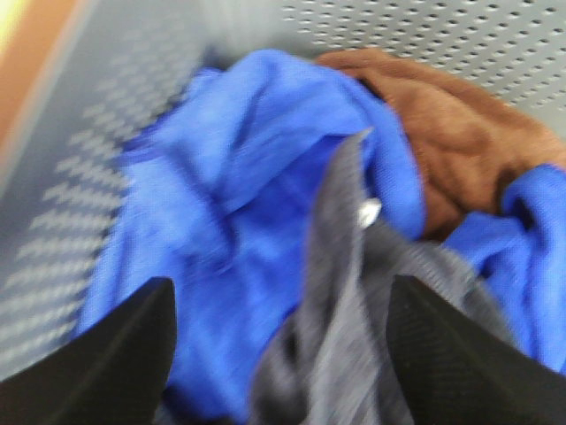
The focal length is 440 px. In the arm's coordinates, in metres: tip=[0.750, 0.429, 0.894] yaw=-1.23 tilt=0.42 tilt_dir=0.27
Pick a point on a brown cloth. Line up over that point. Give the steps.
Brown cloth: pixel (442, 134)
Going straight down, the gripper lands at: (271, 270)
Error right in the picture: about 0.100 m
Error up in the picture: about 0.075 m
Picture right, in the arm's axes = (cos(yaw), sin(yaw)) = (cos(-1.23), sin(-1.23)) = (0.334, -0.942)
Picture up, in the arm's axes = (-sin(yaw), cos(yaw)) = (0.942, 0.334)
Move = error right * picture right + error up * picture up = 0.100 * (0.334, -0.942) + 0.075 * (0.942, 0.334) = (0.104, -0.069) m
Target = tip + move = (0.750, 0.429) + (0.104, -0.069) = (0.854, 0.360) m
Distance to move = sqrt(0.104^2 + (-0.069)^2) = 0.125 m
Already lined up (within 0.02 m)? 0.125 >= 0.02, so no
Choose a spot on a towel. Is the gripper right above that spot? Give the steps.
Towel: pixel (354, 353)
Going straight down, the gripper lands at: (271, 270)
Error right in the picture: about 0.031 m
Error up in the picture: about -0.026 m
Picture right, in the arm's axes = (cos(yaw), sin(yaw)) = (cos(-1.23), sin(-1.23)) = (0.334, -0.942)
Picture up, in the arm's axes = (-sin(yaw), cos(yaw)) = (0.942, 0.334)
Move = error right * picture right + error up * picture up = 0.031 * (0.334, -0.942) + (-0.026) * (0.942, 0.334) = (-0.014, -0.038) m
Target = tip + move = (0.750, 0.429) + (-0.014, -0.038) = (0.736, 0.391) m
Distance to move = sqrt((-0.014)^2 + (-0.038)^2) = 0.040 m
Lined up (within 0.02 m)? 0.040 >= 0.02, so no
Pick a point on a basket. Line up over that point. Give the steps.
Basket: pixel (425, 35)
Going straight down, the gripper lands at: (271, 270)
Error right in the picture: about 0.080 m
Error up in the picture: about 0.122 m
Picture right, in the arm's axes = (cos(yaw), sin(yaw)) = (cos(-1.23), sin(-1.23)) = (0.334, -0.942)
Picture up, in the arm's axes = (-sin(yaw), cos(yaw)) = (0.942, 0.334)
Move = error right * picture right + error up * picture up = 0.080 * (0.334, -0.942) + 0.122 * (0.942, 0.334) = (0.142, -0.035) m
Target = tip + move = (0.750, 0.429) + (0.142, -0.035) = (0.892, 0.394) m
Distance to move = sqrt(0.142^2 + (-0.035)^2) = 0.146 m
Already lined up (within 0.02 m)? 0.146 >= 0.02, so no
